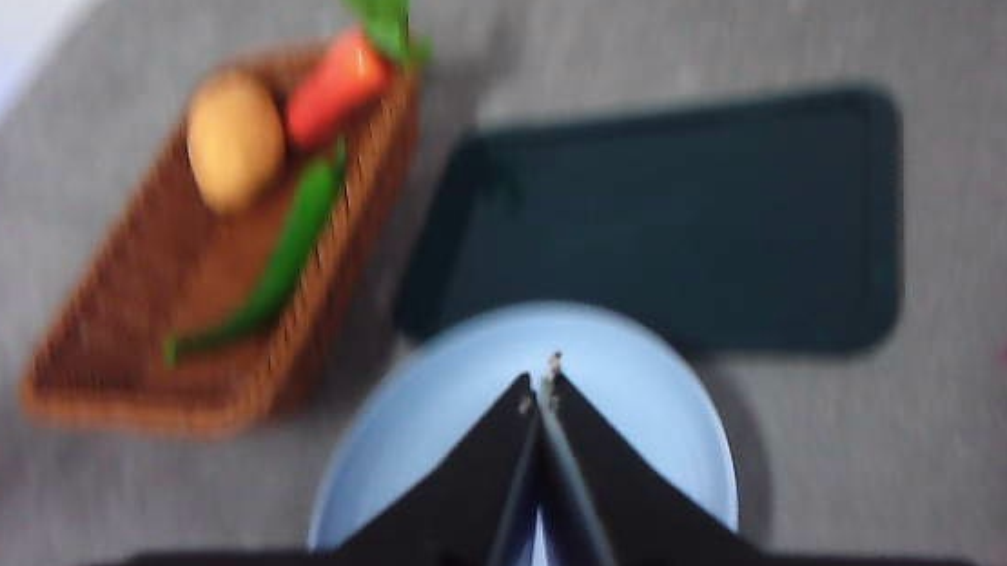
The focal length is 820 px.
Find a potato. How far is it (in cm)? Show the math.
Location: (233, 120)
Edge pixels: (235, 71), (235, 209)
Size in pixels = 209 - 71 = 138 px
Actual size ~ 9.8 cm
Distance from the camera = focal length * actual size / size in pixels = 820 * 9.8 / 138 = 58.2 cm
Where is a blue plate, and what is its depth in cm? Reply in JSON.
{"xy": [621, 365], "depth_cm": 38.7}
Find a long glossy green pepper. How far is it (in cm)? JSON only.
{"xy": [322, 180], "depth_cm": 53.6}
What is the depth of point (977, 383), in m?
0.333
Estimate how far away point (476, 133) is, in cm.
54.0
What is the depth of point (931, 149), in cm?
40.2
